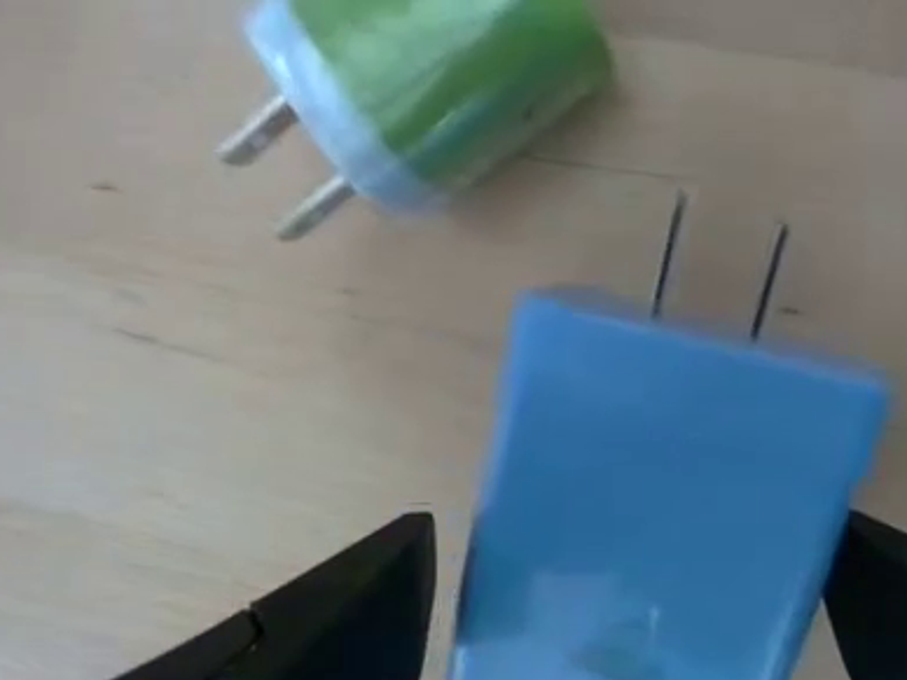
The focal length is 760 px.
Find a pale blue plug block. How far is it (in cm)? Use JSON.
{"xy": [674, 433], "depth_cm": 8.5}
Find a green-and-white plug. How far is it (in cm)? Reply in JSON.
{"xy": [440, 85], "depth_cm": 8.6}
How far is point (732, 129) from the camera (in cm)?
10.5
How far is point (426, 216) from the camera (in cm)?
11.6
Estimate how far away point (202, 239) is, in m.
0.12
